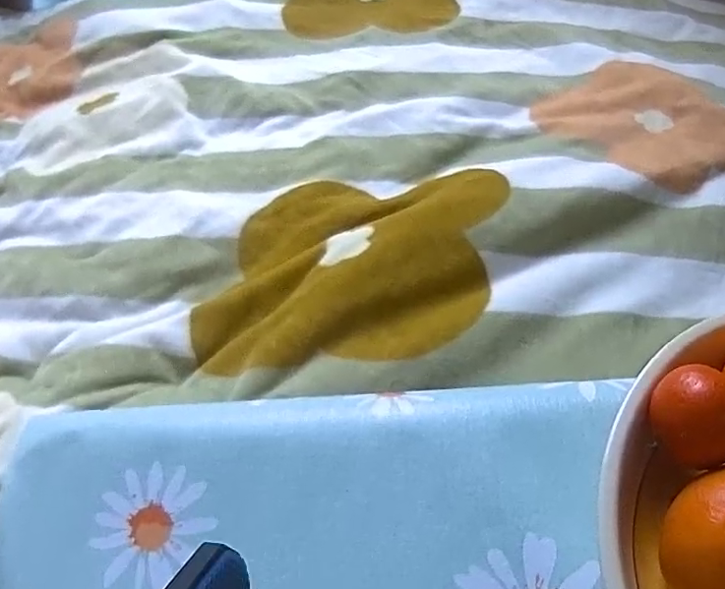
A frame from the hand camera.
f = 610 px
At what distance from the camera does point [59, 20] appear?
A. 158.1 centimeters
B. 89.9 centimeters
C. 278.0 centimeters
B
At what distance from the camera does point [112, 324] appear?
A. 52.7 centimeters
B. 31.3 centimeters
A
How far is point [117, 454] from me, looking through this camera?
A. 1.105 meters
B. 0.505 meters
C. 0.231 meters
C
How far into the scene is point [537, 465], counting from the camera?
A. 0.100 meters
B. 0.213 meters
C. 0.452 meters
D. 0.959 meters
B
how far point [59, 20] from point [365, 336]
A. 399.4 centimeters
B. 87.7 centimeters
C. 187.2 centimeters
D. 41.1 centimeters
B
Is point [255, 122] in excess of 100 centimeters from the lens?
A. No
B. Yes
A
